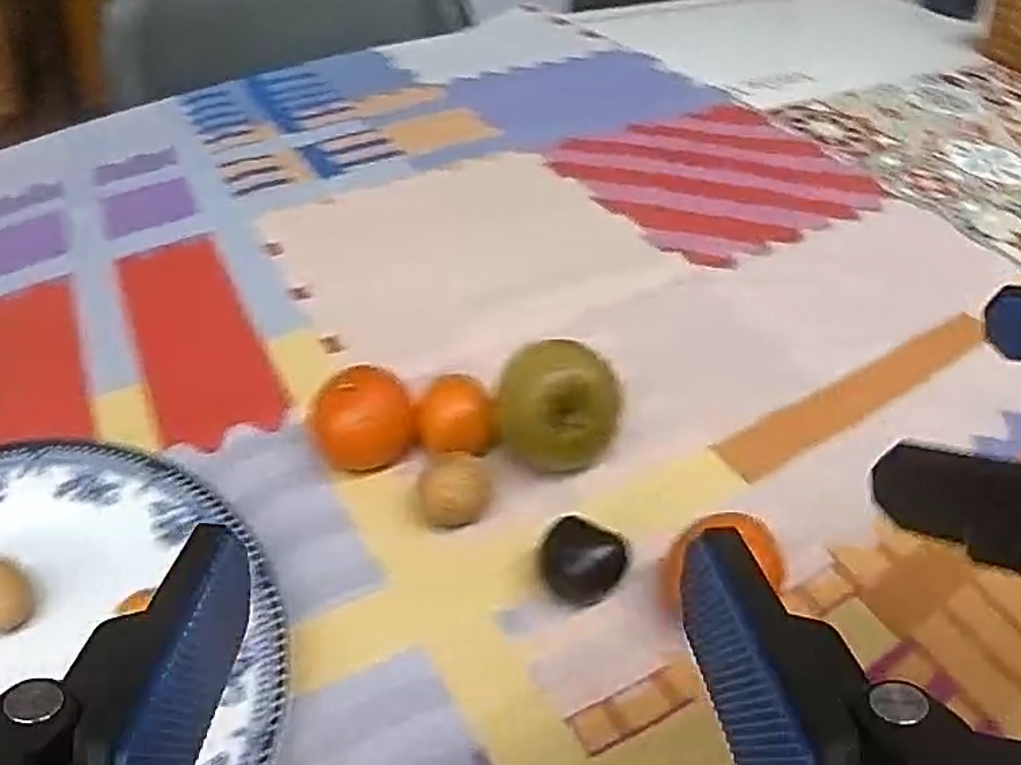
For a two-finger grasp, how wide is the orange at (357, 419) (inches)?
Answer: Approximately 1.5 inches.
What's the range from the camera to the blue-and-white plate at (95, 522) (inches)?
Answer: Around 11.4 inches.
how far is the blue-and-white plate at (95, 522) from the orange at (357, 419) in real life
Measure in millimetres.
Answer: Around 110 millimetres, point to point.
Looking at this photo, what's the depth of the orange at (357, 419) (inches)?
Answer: Maybe 12.0 inches.
